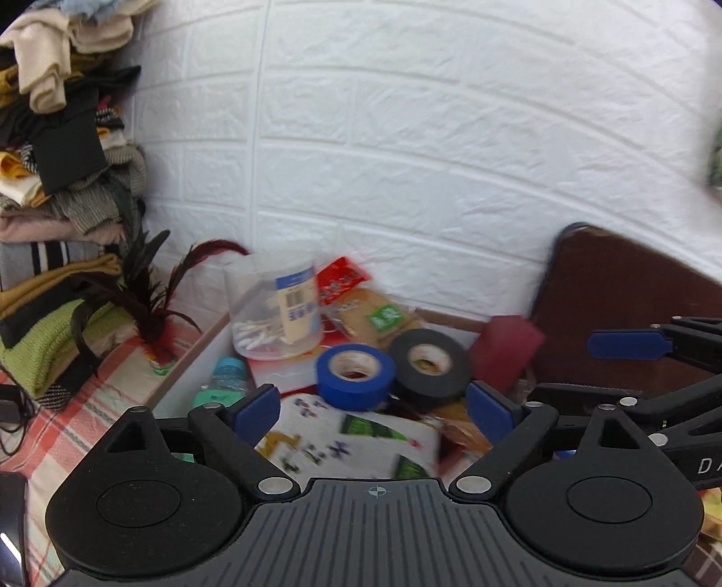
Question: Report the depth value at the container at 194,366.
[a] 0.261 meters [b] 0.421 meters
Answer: a

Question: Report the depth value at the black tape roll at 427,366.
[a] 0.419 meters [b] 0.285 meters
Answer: b

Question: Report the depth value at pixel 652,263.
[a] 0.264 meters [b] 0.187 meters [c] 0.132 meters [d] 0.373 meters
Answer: a

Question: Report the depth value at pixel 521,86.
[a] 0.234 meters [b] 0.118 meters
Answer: a

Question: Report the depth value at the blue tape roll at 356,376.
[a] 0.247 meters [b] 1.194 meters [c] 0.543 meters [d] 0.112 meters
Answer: a

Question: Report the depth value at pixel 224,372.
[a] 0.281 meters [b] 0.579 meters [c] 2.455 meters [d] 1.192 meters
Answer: a

